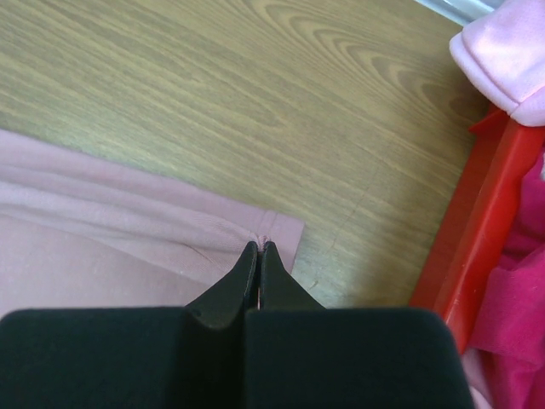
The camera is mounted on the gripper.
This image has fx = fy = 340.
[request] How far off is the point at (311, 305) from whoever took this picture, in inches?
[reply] Roughly 3.2 inches.
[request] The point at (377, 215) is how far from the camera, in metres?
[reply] Approximately 0.229 metres.
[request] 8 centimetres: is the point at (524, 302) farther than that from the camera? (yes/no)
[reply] Yes.
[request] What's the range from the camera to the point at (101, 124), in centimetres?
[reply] It's 22.7 centimetres away.
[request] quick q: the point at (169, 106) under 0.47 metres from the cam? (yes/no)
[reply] Yes.
